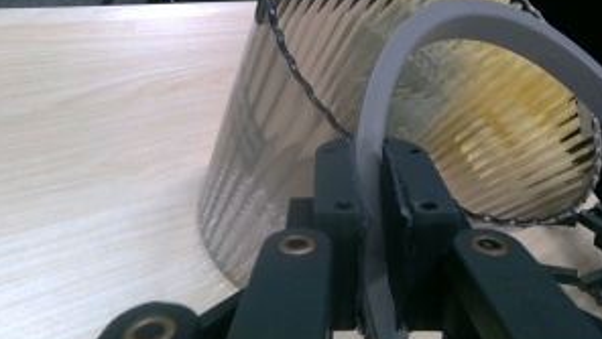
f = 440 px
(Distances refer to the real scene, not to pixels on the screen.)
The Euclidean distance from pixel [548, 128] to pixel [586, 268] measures 45 centimeters.
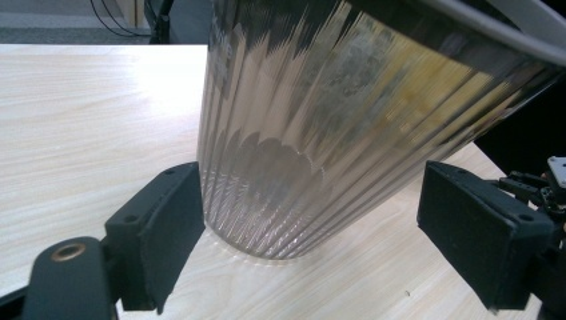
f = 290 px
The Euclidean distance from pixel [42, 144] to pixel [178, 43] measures 62 centimeters.
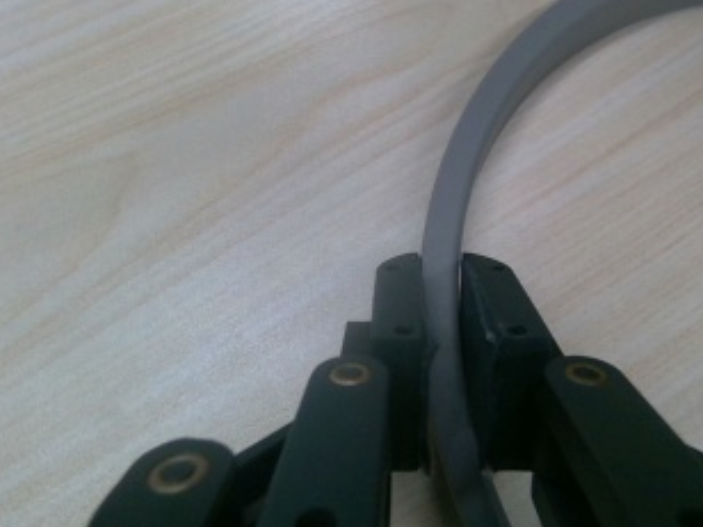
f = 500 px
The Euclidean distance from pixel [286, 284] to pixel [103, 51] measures 8 centimeters.
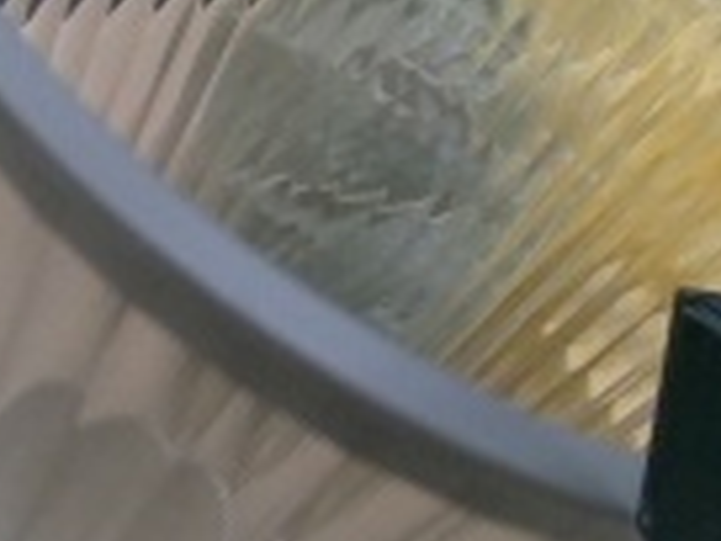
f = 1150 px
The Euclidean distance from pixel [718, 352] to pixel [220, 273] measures 4 centimeters.
